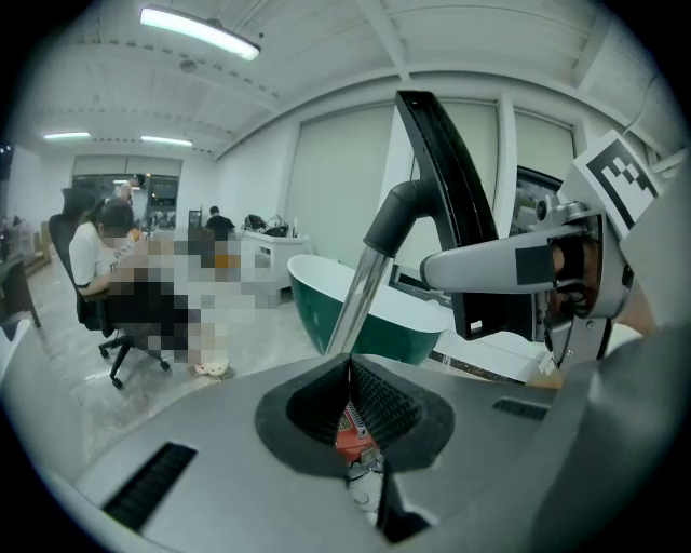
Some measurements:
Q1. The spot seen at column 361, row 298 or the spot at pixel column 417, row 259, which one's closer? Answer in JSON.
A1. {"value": "spot seen at column 361, row 298"}

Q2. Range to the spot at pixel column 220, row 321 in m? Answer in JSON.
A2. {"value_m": 1.27}

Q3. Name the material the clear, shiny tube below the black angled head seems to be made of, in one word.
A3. Plastic

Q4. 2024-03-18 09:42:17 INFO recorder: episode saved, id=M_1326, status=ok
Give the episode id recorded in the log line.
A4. M_1326

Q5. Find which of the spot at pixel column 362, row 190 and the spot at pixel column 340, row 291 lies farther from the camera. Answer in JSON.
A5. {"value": "spot at pixel column 362, row 190"}

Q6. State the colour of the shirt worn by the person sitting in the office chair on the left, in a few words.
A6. white

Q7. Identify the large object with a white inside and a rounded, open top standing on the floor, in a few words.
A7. a freestanding bathtub

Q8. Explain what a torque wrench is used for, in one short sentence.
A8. It tightens a bolt or nut to a chosen torque.

